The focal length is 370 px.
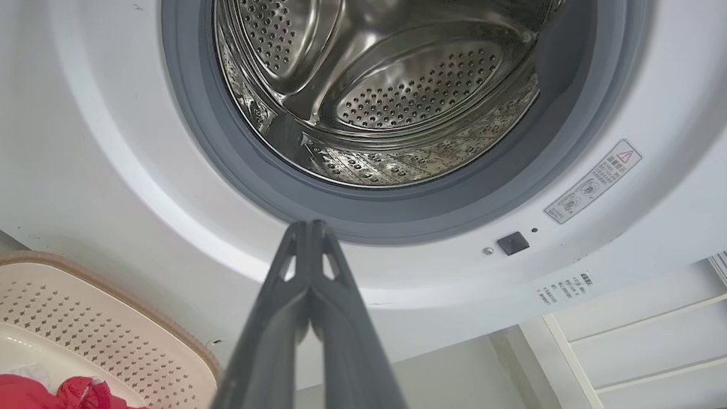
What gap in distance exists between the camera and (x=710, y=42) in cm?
26.0

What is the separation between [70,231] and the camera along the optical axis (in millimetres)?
381

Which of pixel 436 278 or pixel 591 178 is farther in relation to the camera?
pixel 436 278

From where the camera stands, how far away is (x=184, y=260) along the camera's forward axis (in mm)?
394

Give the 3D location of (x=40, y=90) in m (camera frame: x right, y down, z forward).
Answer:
(-0.275, -0.098, 0.279)

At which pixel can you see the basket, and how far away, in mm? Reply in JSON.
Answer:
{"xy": [84, 319], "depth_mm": 382}

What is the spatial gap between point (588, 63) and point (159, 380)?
1.764 ft

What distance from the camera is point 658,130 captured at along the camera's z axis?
30.0 cm

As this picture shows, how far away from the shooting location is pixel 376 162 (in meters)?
0.70

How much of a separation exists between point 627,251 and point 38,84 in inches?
20.85

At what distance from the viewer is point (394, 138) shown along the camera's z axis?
728 mm

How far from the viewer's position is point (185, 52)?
28.0cm

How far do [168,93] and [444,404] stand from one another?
41.55 inches

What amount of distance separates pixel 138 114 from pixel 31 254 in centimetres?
17.3

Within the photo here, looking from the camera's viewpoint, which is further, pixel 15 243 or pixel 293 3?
pixel 293 3

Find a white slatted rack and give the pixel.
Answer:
(687, 371)

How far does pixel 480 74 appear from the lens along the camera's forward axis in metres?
0.68

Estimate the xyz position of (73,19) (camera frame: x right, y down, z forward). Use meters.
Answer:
(-0.227, -0.146, 0.261)

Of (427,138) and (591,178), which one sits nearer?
(591,178)
